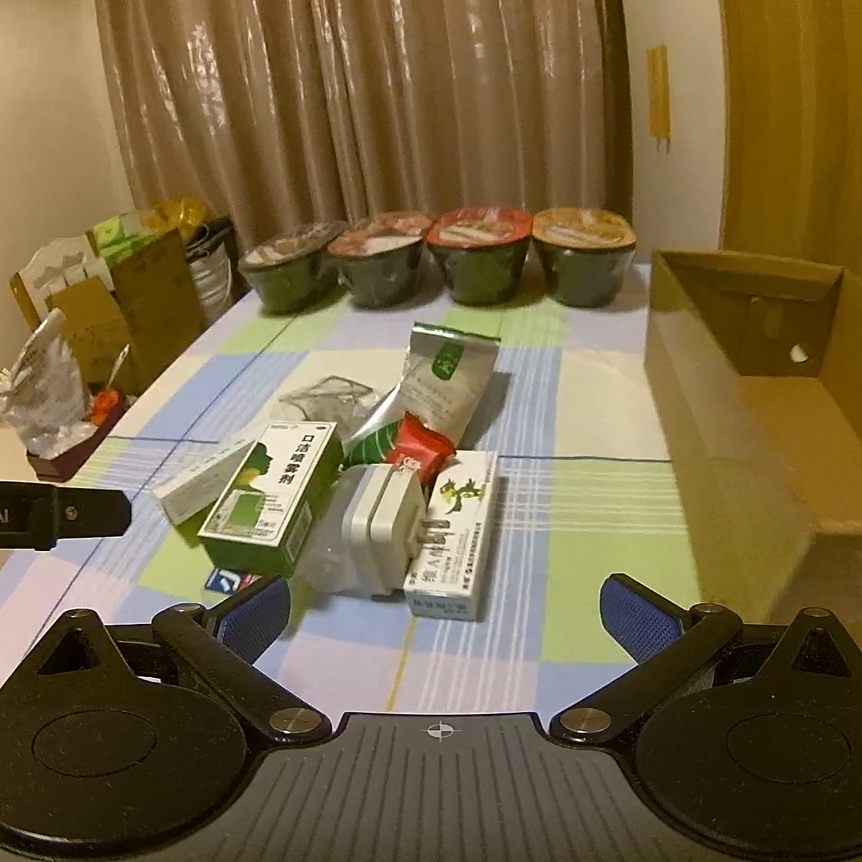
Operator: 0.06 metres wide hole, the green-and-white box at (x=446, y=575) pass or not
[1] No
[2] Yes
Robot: 2
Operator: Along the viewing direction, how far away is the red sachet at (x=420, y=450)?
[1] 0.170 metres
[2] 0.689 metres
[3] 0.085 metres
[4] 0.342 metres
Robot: 4
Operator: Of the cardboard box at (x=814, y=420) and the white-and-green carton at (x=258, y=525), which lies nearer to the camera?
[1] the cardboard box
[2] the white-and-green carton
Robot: 2
